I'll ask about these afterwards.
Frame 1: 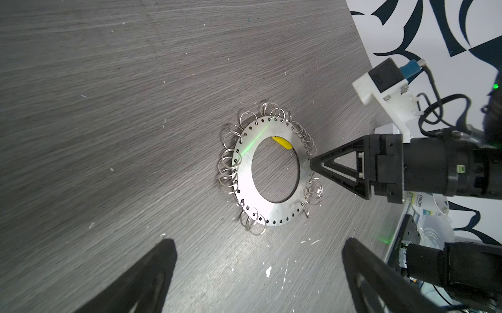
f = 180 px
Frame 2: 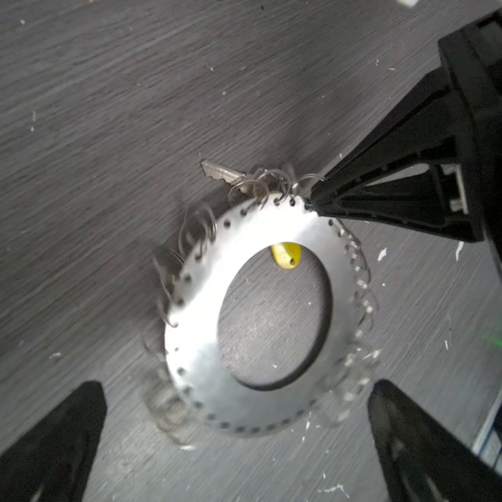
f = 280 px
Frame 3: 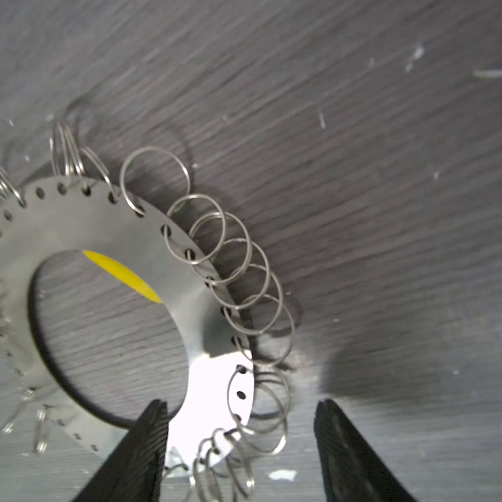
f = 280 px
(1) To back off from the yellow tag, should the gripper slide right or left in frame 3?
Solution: right
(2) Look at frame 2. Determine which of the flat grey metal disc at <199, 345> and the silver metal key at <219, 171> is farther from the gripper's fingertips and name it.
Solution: the silver metal key
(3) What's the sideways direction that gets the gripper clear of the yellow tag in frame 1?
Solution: left
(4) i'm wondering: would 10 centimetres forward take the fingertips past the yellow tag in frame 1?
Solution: no
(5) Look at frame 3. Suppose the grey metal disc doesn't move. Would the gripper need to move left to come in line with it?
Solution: yes
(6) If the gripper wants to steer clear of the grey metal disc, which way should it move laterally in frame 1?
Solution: left
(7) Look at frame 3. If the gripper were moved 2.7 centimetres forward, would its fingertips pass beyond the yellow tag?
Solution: no
